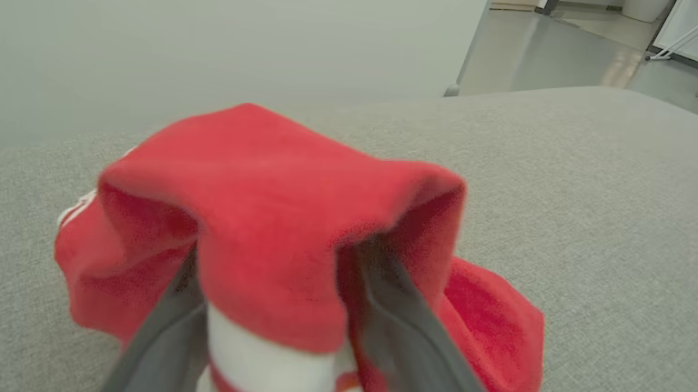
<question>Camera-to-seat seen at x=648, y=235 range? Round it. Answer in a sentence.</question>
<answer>As far as I can tell, the seat seen at x=648, y=235 is 38 cm from the camera.</answer>
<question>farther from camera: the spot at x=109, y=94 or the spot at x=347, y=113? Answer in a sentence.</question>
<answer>Ranking the spot at x=109, y=94 and the spot at x=347, y=113 by depth, the farther comes out as the spot at x=109, y=94.</answer>
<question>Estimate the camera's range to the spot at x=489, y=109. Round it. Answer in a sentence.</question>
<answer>The z-distance from the camera to the spot at x=489, y=109 is 57 cm.</answer>
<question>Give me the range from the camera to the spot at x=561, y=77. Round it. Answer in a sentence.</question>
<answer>The camera sees the spot at x=561, y=77 at a depth of 231 cm.</answer>
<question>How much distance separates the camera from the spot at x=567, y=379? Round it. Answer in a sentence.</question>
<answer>The distance from the camera to the spot at x=567, y=379 is 24 cm.</answer>
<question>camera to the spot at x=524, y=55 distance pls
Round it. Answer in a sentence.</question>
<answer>From the viewpoint of this photo, the spot at x=524, y=55 is 252 cm away.</answer>
